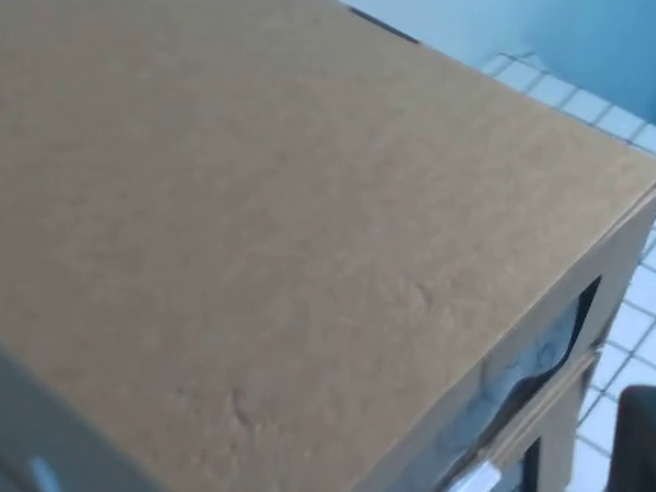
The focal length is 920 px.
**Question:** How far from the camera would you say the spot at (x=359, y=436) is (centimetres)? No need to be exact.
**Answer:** Maybe 33cm.

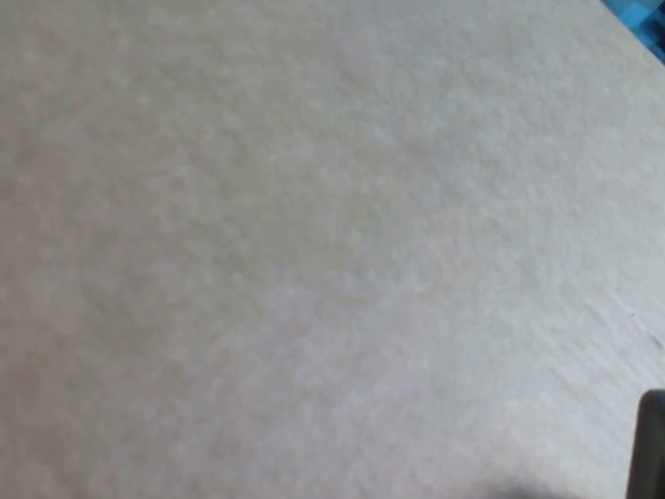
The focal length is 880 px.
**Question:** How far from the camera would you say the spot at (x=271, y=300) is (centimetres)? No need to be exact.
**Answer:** Maybe 10cm.

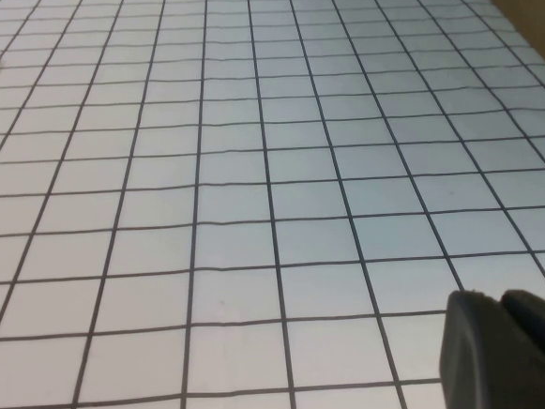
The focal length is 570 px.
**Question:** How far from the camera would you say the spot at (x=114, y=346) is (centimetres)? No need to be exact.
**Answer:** Maybe 27cm.

